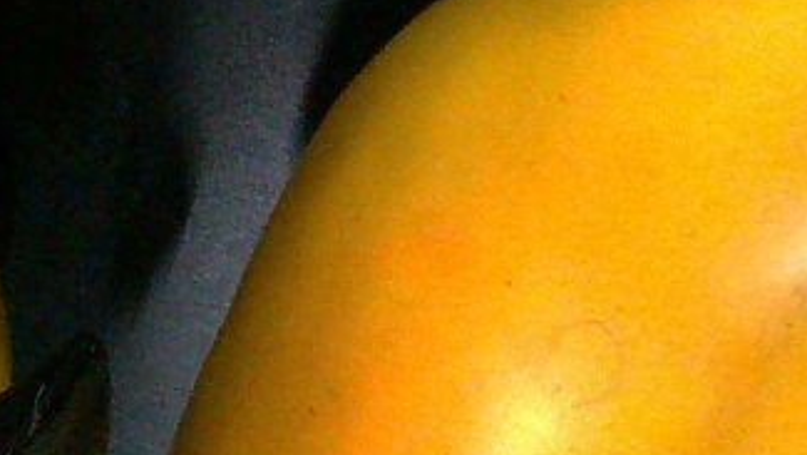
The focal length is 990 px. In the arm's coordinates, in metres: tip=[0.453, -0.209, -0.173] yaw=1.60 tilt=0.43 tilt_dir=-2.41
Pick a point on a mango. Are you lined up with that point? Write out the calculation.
Mango: pixel (631, 344)
Where the gripper would land: (509, 378)
Offset right in the image: about 0.013 m
Offset up in the image: about 0.016 m
Image right, in the arm's axes = (cos(yaw), sin(yaw)) = (cos(1.60), sin(1.60)) = (-0.029, 1.000)
Image up, in the arm's axes = (-sin(yaw), cos(yaw)) = (-1.000, -0.029)
Move = offset right * image right + offset up * image up = 0.013 * (-0.029, 1.000) + 0.016 * (-1.000, -0.029) = (-0.016, 0.013) m
Goal = tip + move = (0.453, -0.209) + (-0.016, 0.013) = (0.437, -0.196) m
Distance to move = sqrt((-0.016)^2 + 0.013^2) = 0.021 m
Lined up (within 0.02 m)? 0.021 >= 0.02, so no
